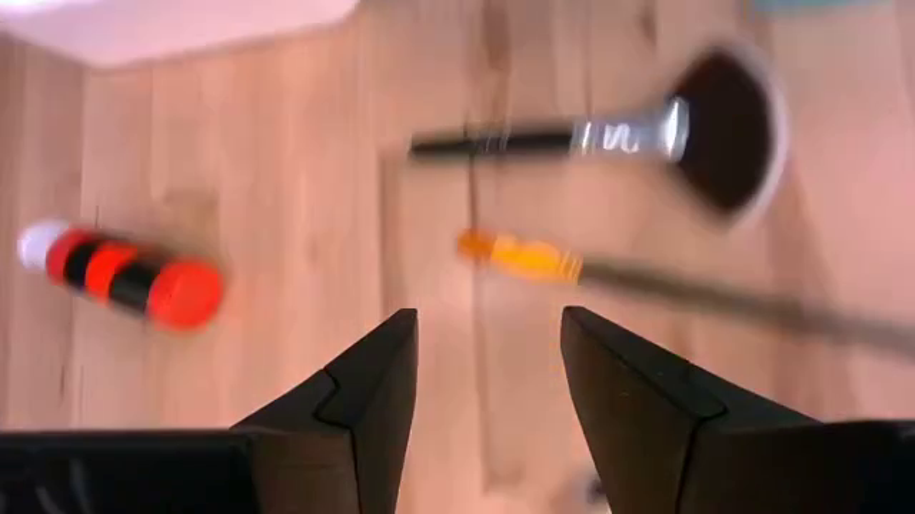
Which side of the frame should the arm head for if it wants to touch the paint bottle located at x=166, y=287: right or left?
left
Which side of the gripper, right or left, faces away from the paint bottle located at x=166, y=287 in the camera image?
right
